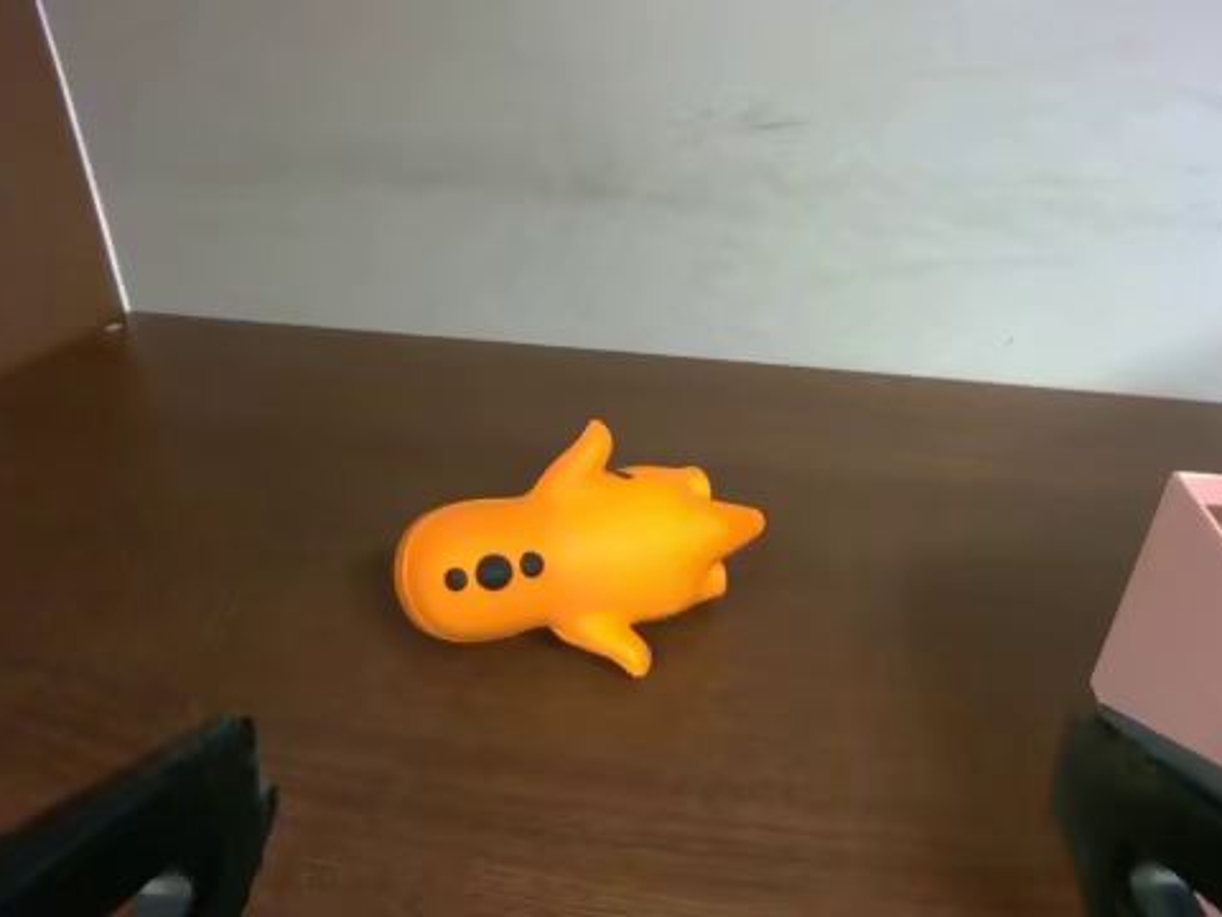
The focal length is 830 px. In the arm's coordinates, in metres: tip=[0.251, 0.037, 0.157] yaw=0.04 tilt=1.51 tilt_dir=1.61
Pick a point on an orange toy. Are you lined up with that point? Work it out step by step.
Orange toy: pixel (584, 559)
Spot straight below the gripper: below the picture
Error right in the picture ~ -0.029 m
Error up in the picture ~ 0.196 m
Picture right, in the arm's axes = (cos(yaw), sin(yaw)) = (cos(0.04), sin(0.04)) = (0.999, 0.040)
Picture up, in the arm's axes = (-sin(yaw), cos(yaw)) = (-0.040, 0.999)
Move = error right * picture right + error up * picture up = -0.029 * (0.999, 0.040) + 0.196 * (-0.040, 0.999) = (-0.037, 0.195) m
New position = tip + move = (0.251, 0.037) + (-0.037, 0.195) = (0.214, 0.232) m
Length of the move = sqrt((-0.037)**2 + 0.195**2) = 0.198 m
Lined up (within 0.02 m)? 0.198 >= 0.02, so no
